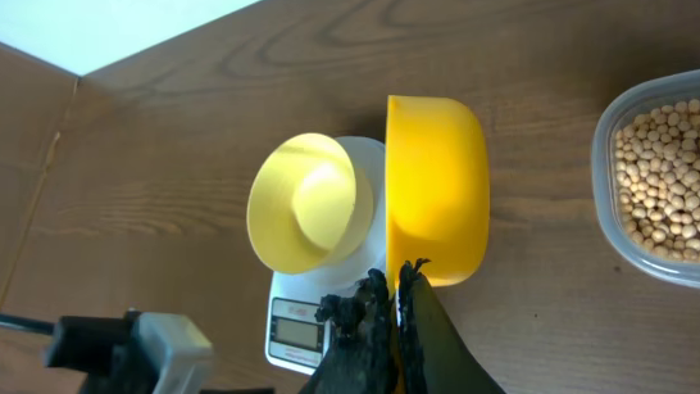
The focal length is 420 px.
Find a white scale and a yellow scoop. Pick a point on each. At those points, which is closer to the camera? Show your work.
White scale: pixel (299, 336), depth ~ 38.4 cm
Yellow scoop: pixel (435, 143), depth ~ 11.4 cm
Compare the depths: 11.4 < 38.4
Closer to the camera: yellow scoop
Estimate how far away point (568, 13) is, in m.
0.362
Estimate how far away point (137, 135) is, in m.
0.696
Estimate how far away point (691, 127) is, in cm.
24.2
